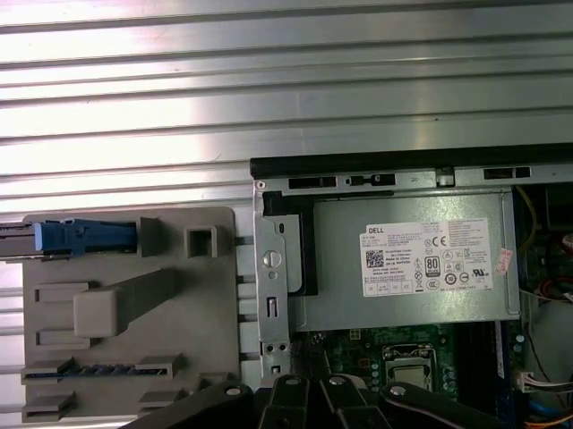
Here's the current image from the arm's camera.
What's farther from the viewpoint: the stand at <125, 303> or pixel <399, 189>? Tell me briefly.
The stand at <125, 303>, I'd say.
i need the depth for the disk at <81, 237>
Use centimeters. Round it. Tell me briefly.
24 cm from the camera.
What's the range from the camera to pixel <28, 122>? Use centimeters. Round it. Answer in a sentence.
The depth is 37 cm.
